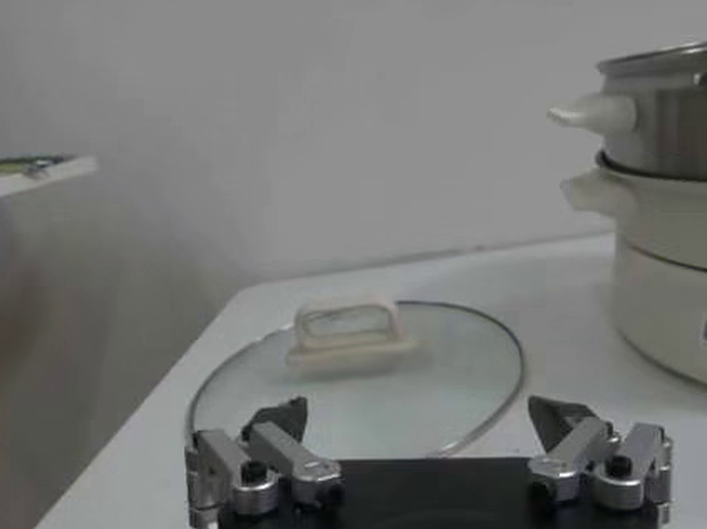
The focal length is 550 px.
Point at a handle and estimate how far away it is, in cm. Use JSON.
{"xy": [598, 112], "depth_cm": 37.3}
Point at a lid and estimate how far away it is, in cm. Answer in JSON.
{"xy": [406, 370], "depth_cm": 47.2}
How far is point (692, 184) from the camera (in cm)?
32.6
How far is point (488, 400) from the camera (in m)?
0.412
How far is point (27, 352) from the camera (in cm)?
85.6
